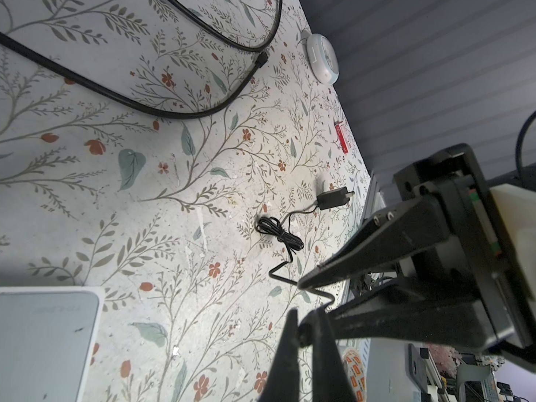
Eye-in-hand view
**If this image is rotated 90 degrees counterclockwise, would the black power lead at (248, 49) end up below or above the gripper?**
below

**Which has fewer pixel columns between it and the image's left edge: the black power lead or the plug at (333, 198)?**
the black power lead

**From the camera's perspective, if the gripper moves sideways to knock the plug aside, is the gripper side closest to the plug its right or left?**
right

